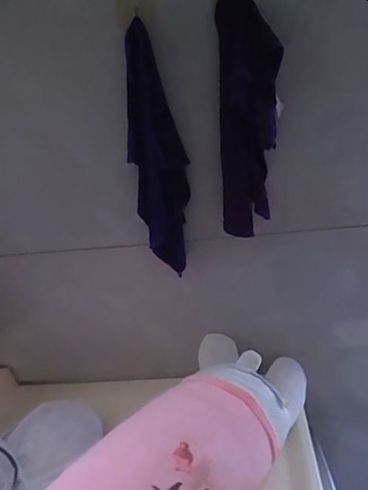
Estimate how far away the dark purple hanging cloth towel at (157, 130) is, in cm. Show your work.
Opposite edges: (131, 21), (180, 275)
Physical span ≈ 40.8 cm
Span in the image = √((180 − 131)² + (275 − 21)²) = 259 px
Focal length ≈ 450 px
Distance from the camera = focal length × physical span / span in the image = 450 × 40.8 / 259 = 70.9 cm
